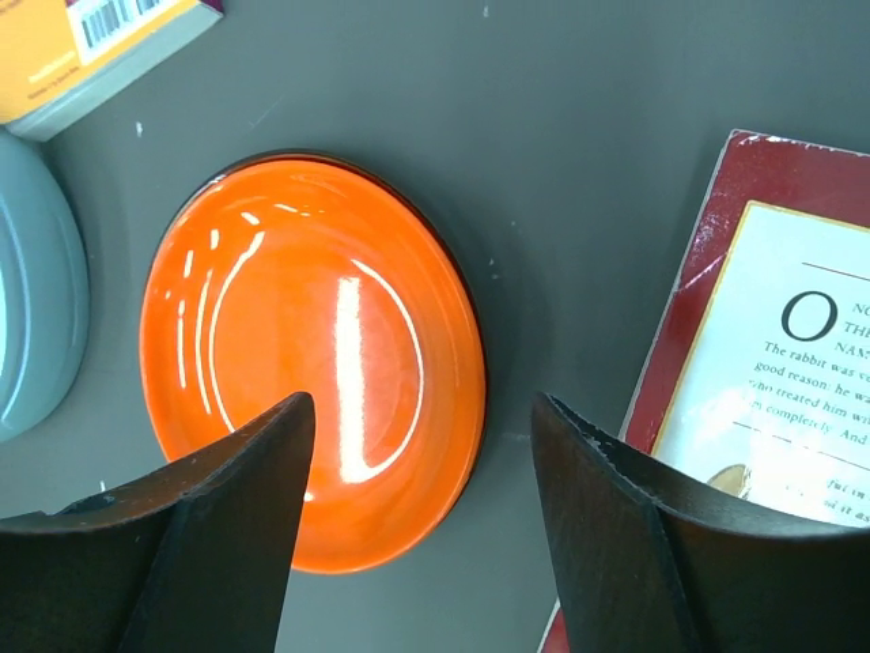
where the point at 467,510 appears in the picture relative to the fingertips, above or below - Below.
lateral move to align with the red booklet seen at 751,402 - Right: 90 millimeters.
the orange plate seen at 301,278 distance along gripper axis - 65 millimeters.
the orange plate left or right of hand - Left.
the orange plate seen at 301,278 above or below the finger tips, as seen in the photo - Above.
